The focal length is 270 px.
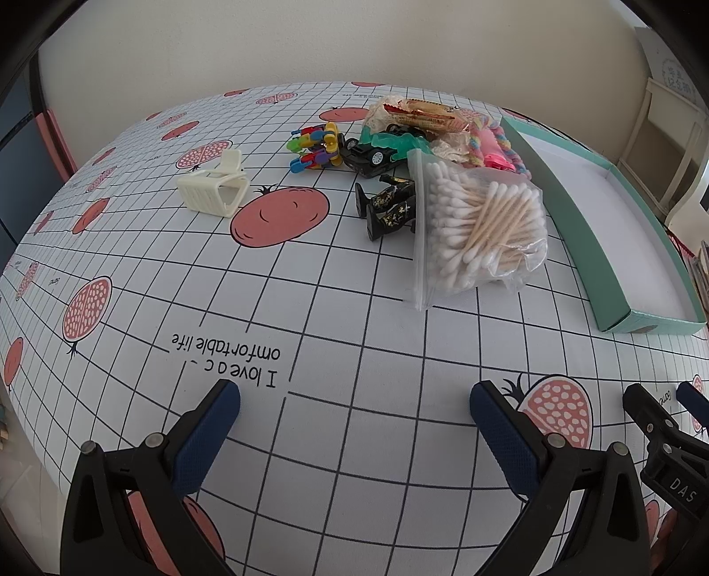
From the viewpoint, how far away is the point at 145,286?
0.479 feet

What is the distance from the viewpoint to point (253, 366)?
0.393 feet

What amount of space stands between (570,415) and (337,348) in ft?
0.430

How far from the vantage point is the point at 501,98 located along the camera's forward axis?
0.394 meters

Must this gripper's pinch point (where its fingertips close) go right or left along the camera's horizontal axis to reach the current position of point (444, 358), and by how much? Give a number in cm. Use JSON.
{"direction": "right", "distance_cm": 4.3}

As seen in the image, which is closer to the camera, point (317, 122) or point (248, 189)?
point (248, 189)

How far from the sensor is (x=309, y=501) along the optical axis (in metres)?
0.088

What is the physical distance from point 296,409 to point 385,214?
11.5cm

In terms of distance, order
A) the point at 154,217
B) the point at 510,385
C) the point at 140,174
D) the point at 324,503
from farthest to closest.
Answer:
the point at 140,174
the point at 154,217
the point at 510,385
the point at 324,503

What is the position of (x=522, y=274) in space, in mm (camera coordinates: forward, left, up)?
(128, -93, 16)

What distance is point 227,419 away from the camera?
93mm

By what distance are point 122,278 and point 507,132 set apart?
421mm

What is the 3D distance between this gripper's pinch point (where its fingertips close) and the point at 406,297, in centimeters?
4.9

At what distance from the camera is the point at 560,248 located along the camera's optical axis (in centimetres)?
16.4

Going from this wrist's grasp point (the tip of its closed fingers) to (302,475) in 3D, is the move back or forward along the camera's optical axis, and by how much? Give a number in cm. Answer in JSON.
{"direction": "back", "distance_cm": 3.6}

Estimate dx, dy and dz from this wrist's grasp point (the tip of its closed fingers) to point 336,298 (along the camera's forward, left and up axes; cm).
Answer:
(0.9, 0.8, 3.8)

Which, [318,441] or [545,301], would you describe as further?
[545,301]

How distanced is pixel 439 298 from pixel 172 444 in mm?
135

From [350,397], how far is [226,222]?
0.147m

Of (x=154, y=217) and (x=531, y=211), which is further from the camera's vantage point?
(x=154, y=217)

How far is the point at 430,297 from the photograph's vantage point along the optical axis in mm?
136

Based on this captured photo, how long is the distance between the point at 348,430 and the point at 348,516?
1.51 inches

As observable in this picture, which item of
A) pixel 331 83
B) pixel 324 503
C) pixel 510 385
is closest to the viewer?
pixel 324 503

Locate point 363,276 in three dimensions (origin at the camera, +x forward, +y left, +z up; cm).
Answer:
(14.7, -0.6, 1.5)

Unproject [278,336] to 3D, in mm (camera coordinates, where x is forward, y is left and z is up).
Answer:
(129, 36, -15)

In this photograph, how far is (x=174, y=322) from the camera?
13.2cm

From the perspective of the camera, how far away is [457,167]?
0.436 ft
